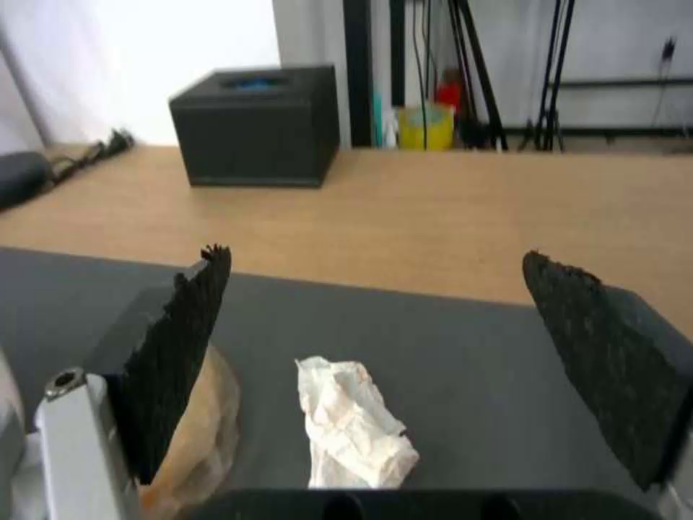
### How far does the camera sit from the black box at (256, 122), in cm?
44.1

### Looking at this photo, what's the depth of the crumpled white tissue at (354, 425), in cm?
21.2

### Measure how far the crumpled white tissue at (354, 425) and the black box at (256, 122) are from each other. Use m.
0.328

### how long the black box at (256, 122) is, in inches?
8.7

